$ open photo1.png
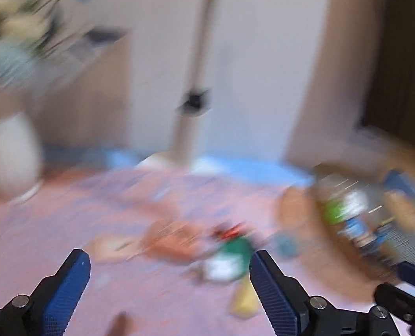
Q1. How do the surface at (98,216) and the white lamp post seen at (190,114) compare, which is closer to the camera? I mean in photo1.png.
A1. the surface at (98,216)

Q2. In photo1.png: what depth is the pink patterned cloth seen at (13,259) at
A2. 18.3 cm

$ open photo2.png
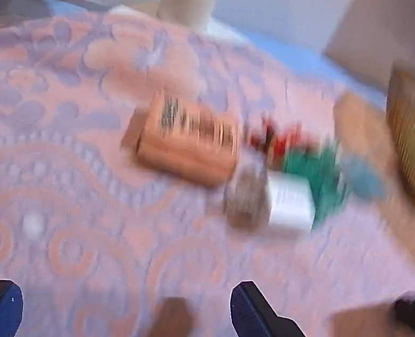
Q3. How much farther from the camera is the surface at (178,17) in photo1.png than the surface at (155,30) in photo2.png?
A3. 9.6 cm

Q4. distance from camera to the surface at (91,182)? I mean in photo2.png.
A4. 15.5 cm

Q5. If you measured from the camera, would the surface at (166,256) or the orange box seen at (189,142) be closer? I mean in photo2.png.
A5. the surface at (166,256)

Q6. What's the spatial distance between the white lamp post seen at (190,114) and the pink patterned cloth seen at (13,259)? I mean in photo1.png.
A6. 30.0 cm

